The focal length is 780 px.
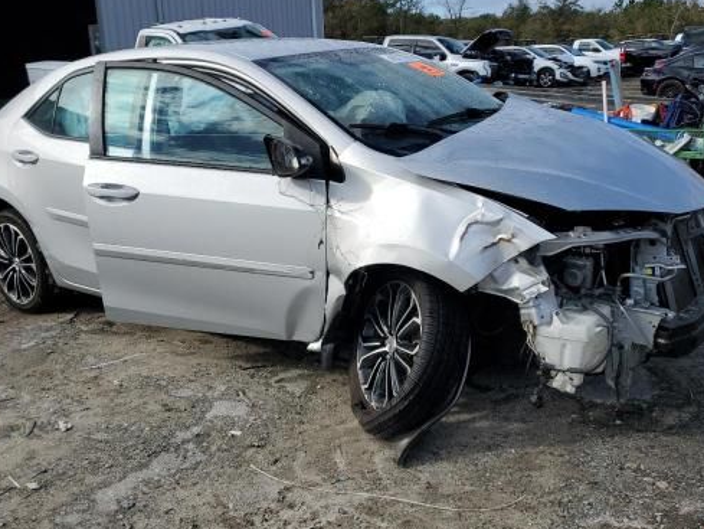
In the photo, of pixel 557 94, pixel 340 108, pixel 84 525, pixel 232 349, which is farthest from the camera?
pixel 557 94

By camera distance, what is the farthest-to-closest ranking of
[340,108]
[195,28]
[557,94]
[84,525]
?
[557,94], [195,28], [340,108], [84,525]

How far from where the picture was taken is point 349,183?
3377 millimetres

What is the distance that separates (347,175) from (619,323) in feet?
4.18

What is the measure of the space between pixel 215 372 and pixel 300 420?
742 mm

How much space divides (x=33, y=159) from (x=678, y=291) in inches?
140

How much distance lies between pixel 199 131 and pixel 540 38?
4448 centimetres

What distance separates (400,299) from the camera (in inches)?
133

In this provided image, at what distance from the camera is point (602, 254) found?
3.19 meters

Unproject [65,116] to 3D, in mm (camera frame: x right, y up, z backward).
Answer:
(-1670, 865, -4521)

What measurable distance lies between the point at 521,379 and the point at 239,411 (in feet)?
4.61

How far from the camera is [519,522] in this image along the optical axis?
285 cm

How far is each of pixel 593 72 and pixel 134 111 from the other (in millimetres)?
24463

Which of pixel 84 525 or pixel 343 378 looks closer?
pixel 84 525

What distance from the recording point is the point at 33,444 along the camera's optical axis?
3.59 m

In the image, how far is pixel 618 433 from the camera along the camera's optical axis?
3.40 m

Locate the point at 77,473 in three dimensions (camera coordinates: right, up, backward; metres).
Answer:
(-1.17, -0.88, -3.34)

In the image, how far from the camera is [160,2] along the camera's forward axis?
19.2m

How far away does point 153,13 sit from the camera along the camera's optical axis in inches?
756

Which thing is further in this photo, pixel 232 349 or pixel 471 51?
pixel 471 51

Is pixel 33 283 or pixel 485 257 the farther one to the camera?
pixel 33 283

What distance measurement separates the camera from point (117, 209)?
13.0 feet

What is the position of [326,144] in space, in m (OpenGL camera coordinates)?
(-0.11, 0.53, -3.43)
